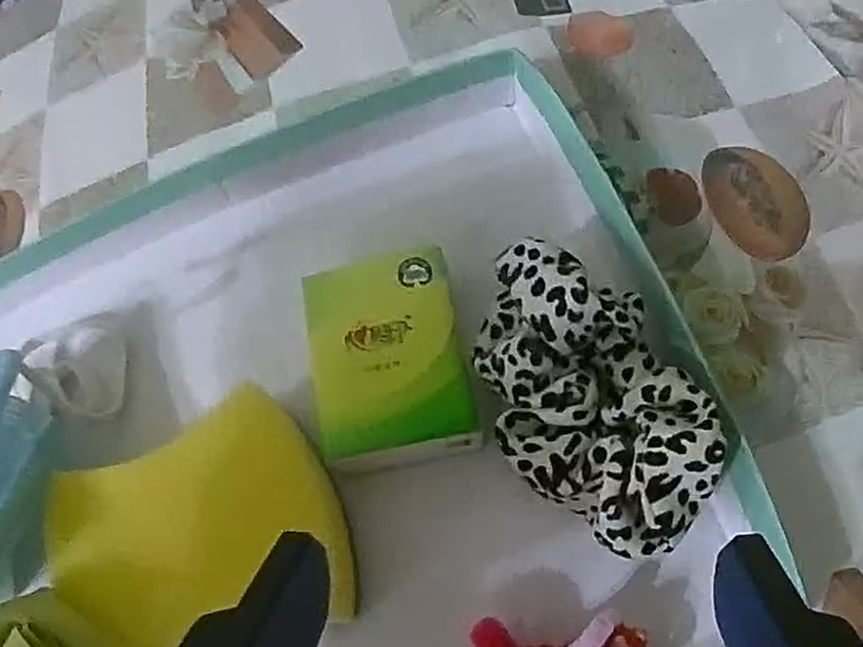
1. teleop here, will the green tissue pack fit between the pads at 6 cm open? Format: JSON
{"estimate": true}
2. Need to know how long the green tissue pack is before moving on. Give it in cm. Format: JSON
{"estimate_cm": 6.6}
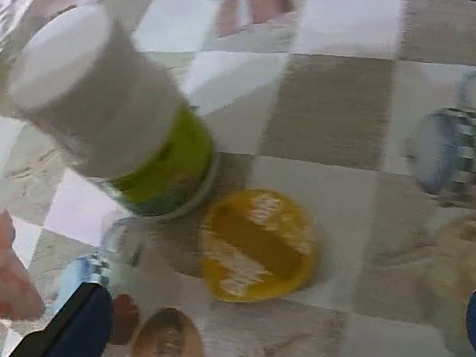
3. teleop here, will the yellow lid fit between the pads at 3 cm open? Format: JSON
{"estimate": false}
